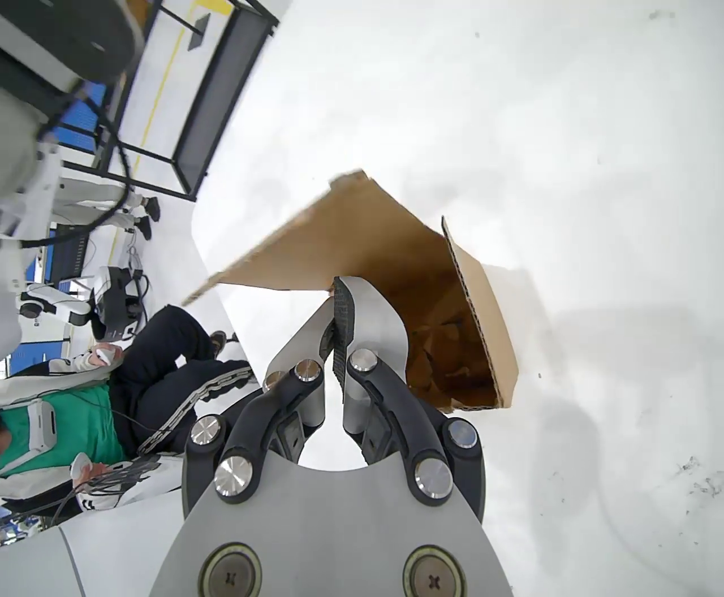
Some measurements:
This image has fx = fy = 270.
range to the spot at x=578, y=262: 15.4 cm
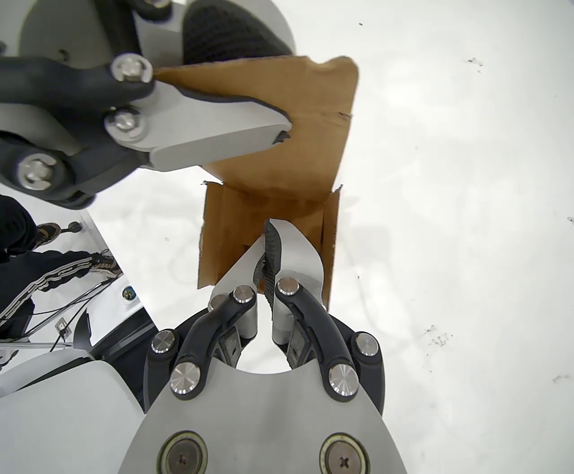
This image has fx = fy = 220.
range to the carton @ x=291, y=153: 9.8 cm
